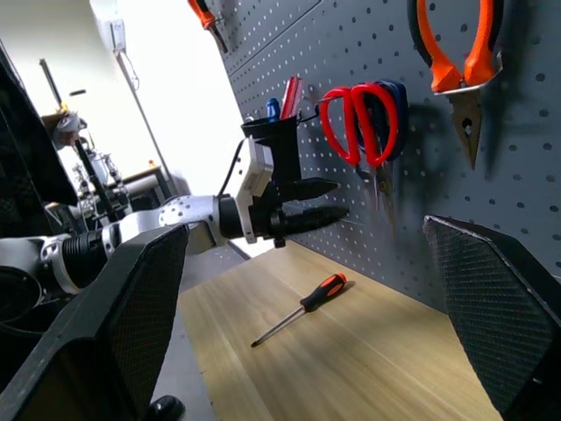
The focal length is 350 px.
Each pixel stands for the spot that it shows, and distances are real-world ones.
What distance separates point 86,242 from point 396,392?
35.7 centimetres

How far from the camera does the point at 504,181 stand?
277mm

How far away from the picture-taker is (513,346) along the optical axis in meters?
0.067

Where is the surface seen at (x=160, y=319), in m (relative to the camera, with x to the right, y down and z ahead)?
(-0.026, 0.025, 0.078)

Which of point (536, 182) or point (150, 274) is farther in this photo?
point (536, 182)

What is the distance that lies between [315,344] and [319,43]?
1.250 feet

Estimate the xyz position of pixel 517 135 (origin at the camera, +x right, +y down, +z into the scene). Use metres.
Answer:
(0.179, -0.054, 0.253)

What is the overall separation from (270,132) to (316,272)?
11.91 inches

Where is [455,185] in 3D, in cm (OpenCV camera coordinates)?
(16.7, -2.2, 32.0)

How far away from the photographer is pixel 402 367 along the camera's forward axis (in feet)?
1.217

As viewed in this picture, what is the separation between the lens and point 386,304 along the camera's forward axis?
477 millimetres

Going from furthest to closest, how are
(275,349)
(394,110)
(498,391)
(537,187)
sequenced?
(275,349) > (394,110) > (537,187) > (498,391)

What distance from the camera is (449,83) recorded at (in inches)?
9.65

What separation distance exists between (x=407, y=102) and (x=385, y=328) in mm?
277

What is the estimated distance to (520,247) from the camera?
7.4 centimetres

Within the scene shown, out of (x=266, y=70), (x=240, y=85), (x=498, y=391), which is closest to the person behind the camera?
(x=498, y=391)

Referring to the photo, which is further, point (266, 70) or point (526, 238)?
point (266, 70)

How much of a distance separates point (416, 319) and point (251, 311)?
277 millimetres

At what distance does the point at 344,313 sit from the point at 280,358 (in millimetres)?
111

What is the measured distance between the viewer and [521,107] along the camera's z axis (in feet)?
0.796

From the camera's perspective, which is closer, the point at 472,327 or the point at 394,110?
the point at 472,327

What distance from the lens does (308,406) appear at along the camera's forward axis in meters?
0.369

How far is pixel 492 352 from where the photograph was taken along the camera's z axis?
0.074 metres
